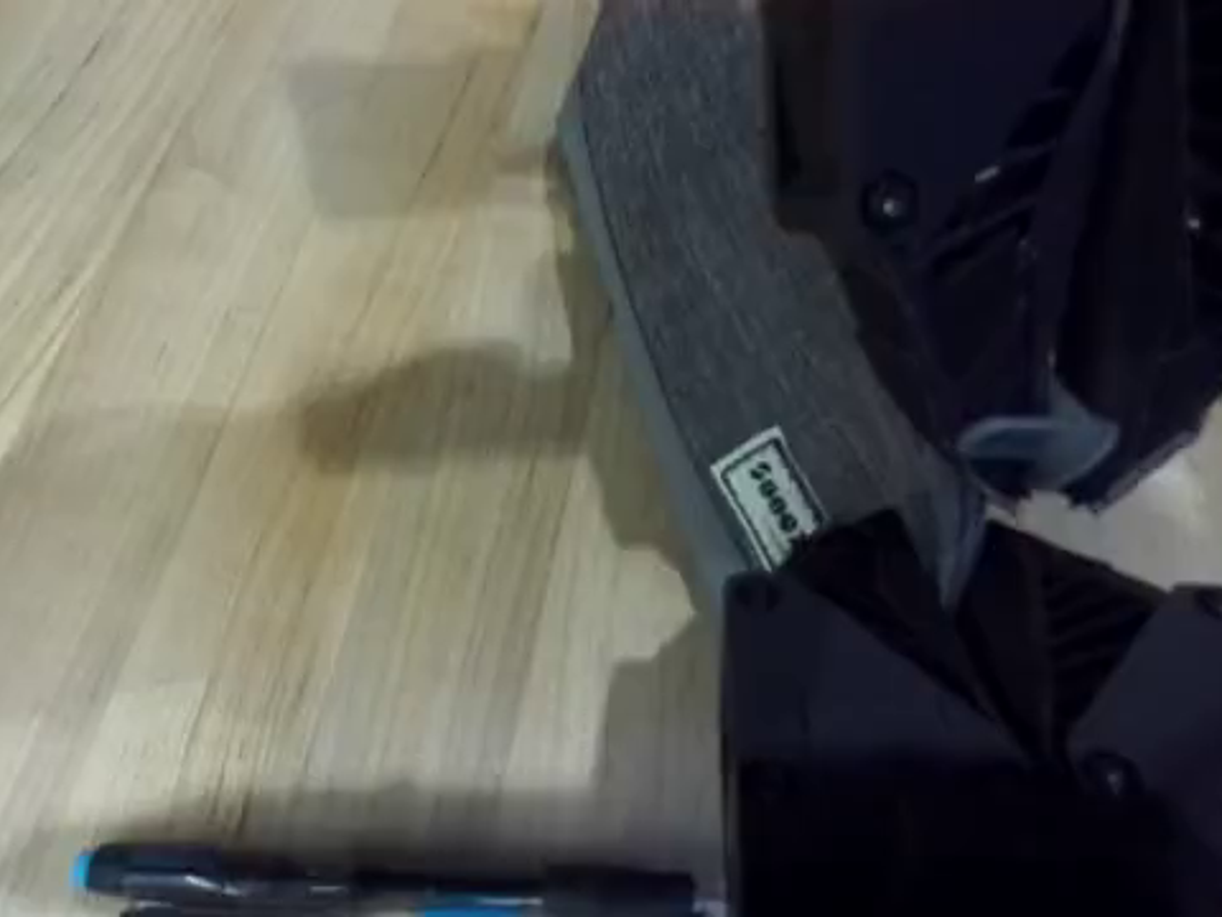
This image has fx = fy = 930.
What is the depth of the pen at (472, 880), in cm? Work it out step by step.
Physical size ≈ 12.8 cm
Edge pixels: (72, 880), (693, 880)
Size in pixels = 693 - 72 = 621 px
Depth = focal length × physical size / size in pixels = 930 × 12.8 / 621 = 19.2 cm
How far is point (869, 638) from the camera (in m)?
0.147
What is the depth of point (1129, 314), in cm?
13.7
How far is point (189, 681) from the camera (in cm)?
21.7
